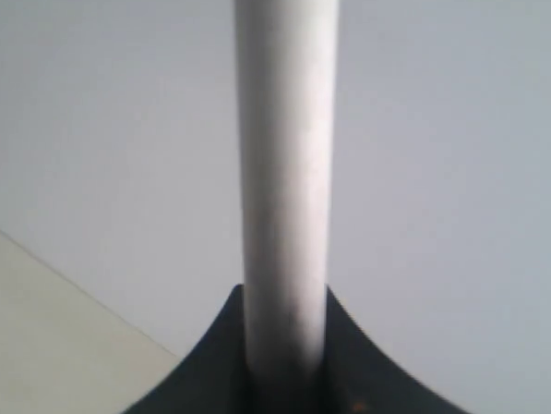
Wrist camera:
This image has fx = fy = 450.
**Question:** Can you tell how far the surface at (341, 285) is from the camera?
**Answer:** Approximately 335 mm

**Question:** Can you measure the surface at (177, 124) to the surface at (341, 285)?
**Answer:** Approximately 163 mm

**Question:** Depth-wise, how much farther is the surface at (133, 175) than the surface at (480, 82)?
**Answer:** Approximately 81 mm

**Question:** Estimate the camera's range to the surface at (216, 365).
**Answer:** Approximately 80 mm

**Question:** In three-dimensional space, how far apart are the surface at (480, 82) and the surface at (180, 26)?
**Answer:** Approximately 161 mm

